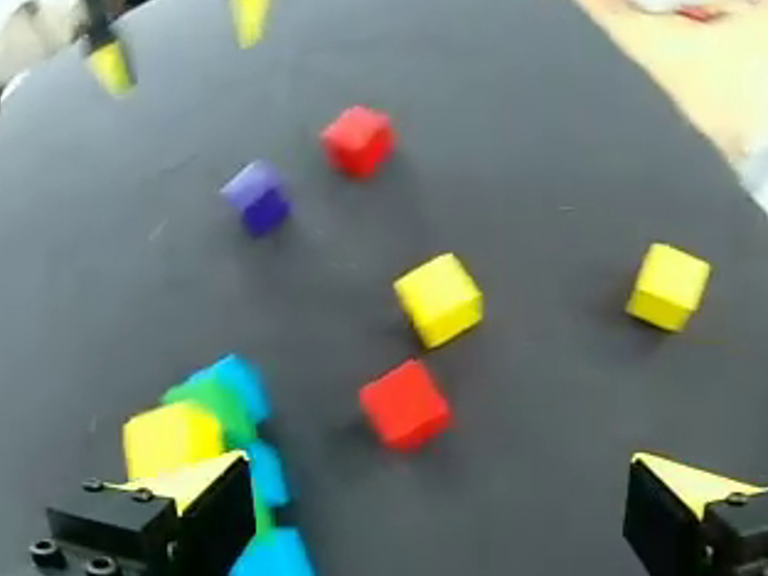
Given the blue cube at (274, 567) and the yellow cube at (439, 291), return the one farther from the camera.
yellow cube
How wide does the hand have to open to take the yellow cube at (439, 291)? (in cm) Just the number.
3.5
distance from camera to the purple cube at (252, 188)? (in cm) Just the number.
31.7
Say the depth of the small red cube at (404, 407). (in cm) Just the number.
23.9
